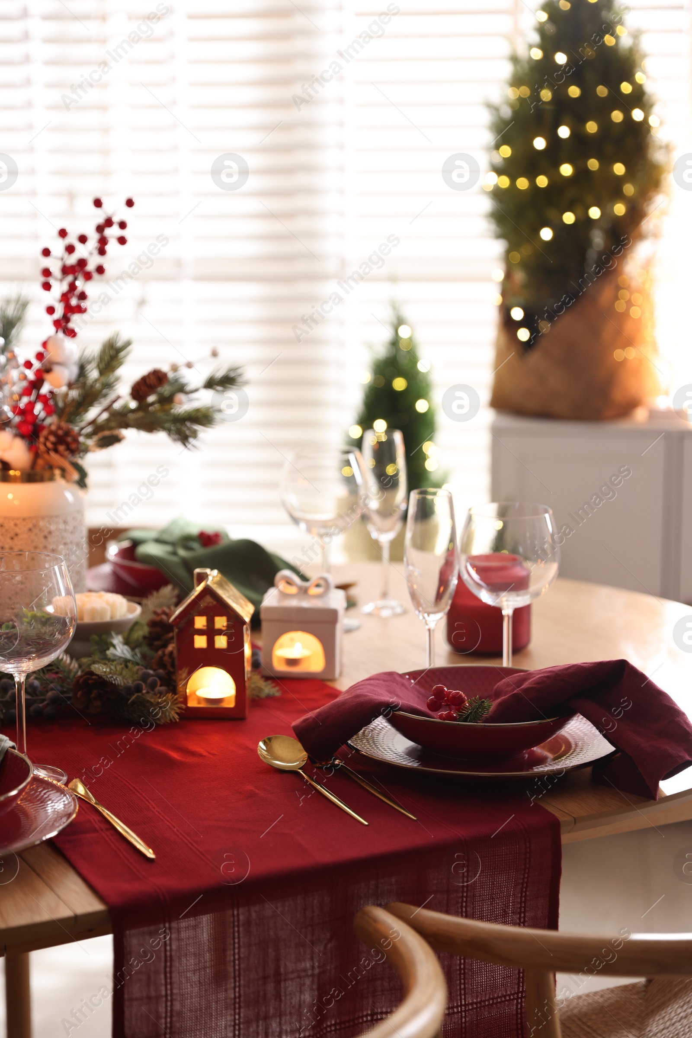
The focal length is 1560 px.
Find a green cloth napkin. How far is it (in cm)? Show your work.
Position in the image: (219, 557)
Endpoints: (121, 537), (296, 572)
Span in the image = √((296 - 121)² + (572 - 537)²) = 178 px
Physical span ≈ 23.0 cm
Depth = focal length · physical span / span in the image = 1560 · 23.0 / 178 = 201.6 cm
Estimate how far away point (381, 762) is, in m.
1.461
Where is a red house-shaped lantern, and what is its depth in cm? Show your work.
Position in the image: (213, 648)
Endpoints: (212, 570), (214, 716)
Span in the image = √((214 - 212)² + (716 - 570)²) = 146 px
Physical span ≈ 15.0 cm
Depth = focal length · physical span / span in the image = 1560 · 15.0 / 146 = 160.3 cm
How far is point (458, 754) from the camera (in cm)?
144.1
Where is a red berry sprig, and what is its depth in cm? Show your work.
Position in the image: (78, 271)
Endpoints: (53, 326), (126, 198)
Span in the image = √((126 - 53)² + (326 - 198)²) = 147 px
Physical span ≈ 16.7 cm
Depth = focal length · physical span / span in the image = 1560 · 16.7 / 147 = 177.2 cm
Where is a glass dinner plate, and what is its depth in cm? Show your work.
Position in the image: (519, 766)
Endpoints: (349, 743), (612, 752)
Span in the image = √((612 - 349)² + (752 - 743)²) = 263 px
Physical span ≈ 24.8 cm
Depth = focal length · physical span / span in the image = 1560 · 24.8 / 263 = 147.1 cm
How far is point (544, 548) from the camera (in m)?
1.600
